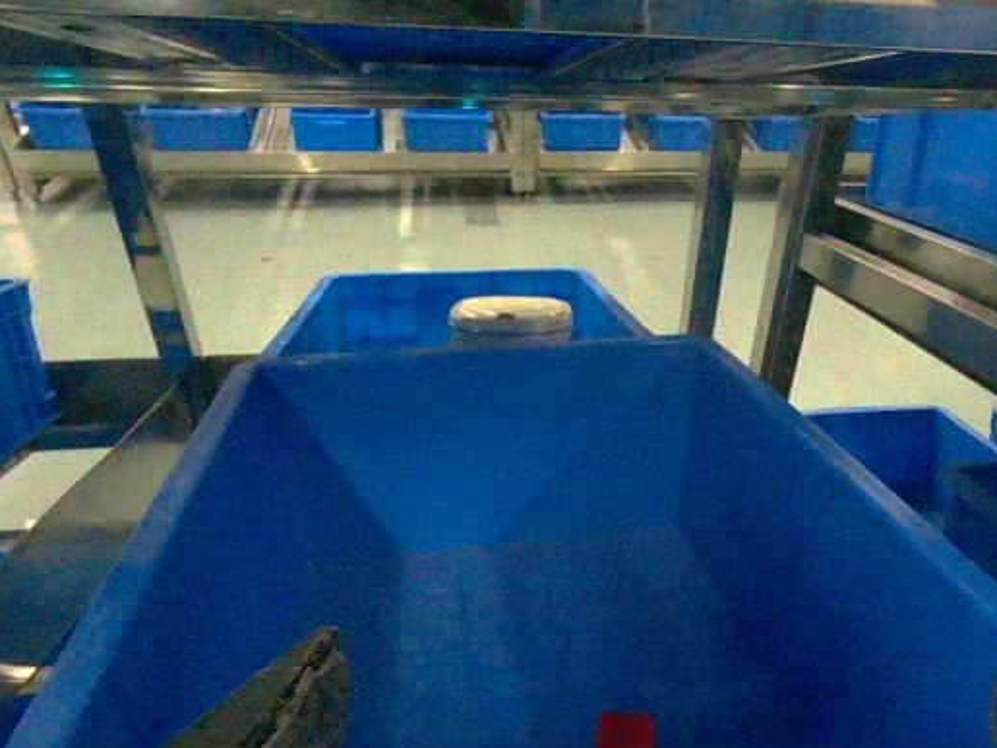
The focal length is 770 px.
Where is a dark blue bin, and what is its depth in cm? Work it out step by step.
Pixel: (12, 407)
Opposite edges: (11, 280), (11, 454)
Apparent span = 454 - 280 = 174 px
Real span ~ 20.0 cm
Distance from the camera = focal length * real span / apparent span = 770 * 20.0 / 174 = 88.5 cm
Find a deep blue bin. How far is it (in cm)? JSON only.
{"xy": [541, 537], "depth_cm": 65.6}
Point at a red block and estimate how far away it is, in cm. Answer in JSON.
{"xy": [622, 735], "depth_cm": 41.5}
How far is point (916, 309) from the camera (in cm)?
72.8
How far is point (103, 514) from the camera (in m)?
0.706
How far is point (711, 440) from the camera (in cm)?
58.7
